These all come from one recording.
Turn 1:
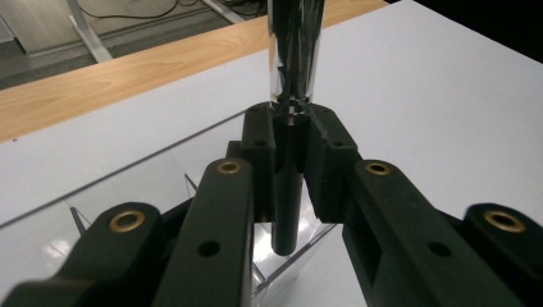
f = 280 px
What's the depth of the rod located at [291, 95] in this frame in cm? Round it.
10 cm
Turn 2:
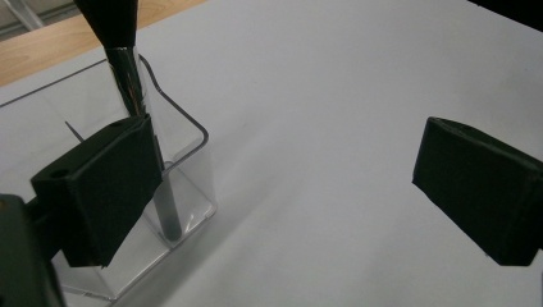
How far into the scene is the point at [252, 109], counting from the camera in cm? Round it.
26 cm
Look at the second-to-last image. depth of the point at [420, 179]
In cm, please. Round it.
25 cm
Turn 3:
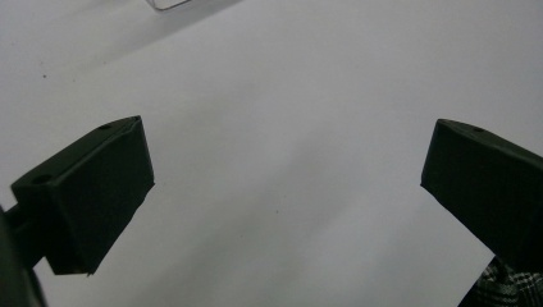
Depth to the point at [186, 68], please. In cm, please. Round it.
21 cm
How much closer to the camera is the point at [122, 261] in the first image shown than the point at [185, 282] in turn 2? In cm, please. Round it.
12 cm
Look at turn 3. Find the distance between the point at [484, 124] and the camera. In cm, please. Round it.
20 cm
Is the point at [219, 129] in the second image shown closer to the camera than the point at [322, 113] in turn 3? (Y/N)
N
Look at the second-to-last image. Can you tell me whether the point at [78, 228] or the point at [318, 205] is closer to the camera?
The point at [78, 228]
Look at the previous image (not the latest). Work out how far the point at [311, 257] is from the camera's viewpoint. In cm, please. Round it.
19 cm
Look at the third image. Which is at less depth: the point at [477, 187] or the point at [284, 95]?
The point at [477, 187]
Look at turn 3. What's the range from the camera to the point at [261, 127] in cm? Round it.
19 cm
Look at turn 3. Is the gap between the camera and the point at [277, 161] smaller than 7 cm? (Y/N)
N
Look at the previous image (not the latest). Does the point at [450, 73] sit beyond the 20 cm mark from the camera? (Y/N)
Y
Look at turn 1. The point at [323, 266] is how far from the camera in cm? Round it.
19 cm
